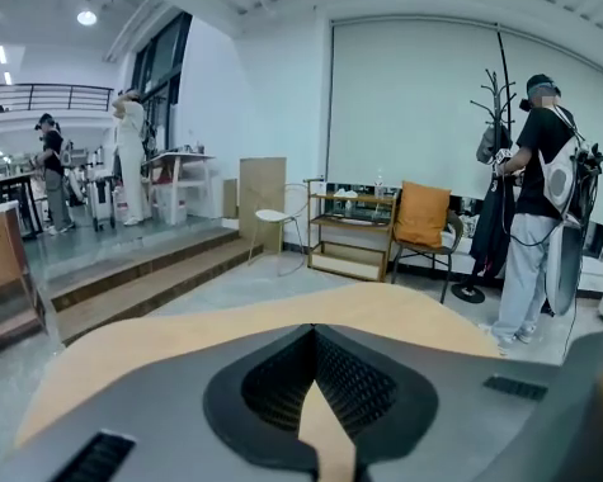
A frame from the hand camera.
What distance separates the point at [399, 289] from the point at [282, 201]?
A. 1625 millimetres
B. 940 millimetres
A.
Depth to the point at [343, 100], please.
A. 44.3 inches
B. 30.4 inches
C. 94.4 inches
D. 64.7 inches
D.
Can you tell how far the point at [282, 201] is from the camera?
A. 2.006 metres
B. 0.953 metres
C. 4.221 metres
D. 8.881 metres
A.
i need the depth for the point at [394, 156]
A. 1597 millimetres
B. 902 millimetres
A.
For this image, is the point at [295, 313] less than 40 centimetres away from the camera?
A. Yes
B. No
B.
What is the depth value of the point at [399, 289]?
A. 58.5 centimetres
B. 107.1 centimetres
A.
